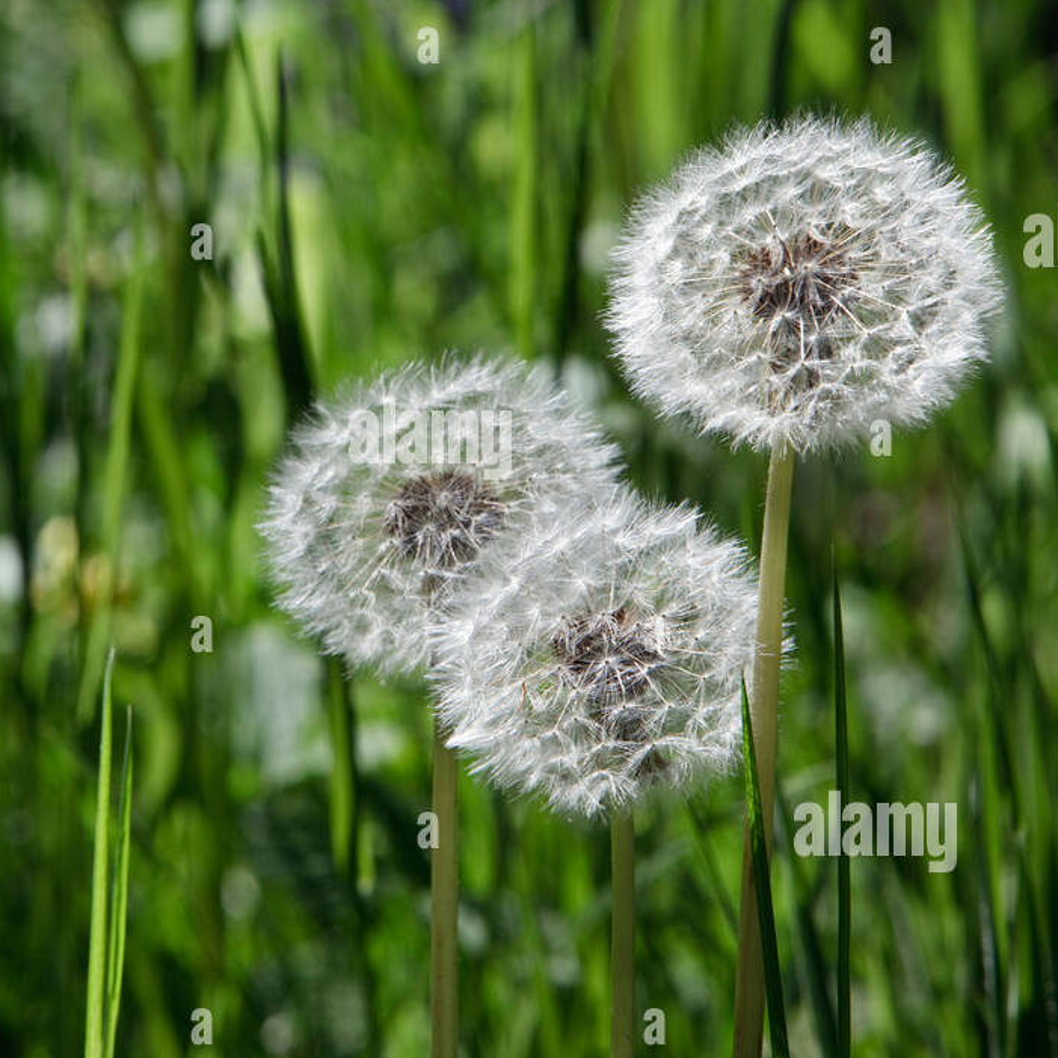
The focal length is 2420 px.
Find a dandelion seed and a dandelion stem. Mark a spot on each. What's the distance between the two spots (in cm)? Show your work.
Dandelion seed: pixel (803, 286), depth ≈ 30.6 cm
Dandelion stem: pixel (765, 770), depth ≈ 28.2 cm
Gap across the image ≈ 5.9 cm
Depth gap = 30.6 − 28.2 = 2.4 cm
Total distance = √(gap across the image² + depth gap²) = √(5.9² + 2.4²) = 6.4 cm
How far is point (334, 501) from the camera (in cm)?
33.4
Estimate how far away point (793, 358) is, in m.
0.30
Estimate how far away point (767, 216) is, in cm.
31.4
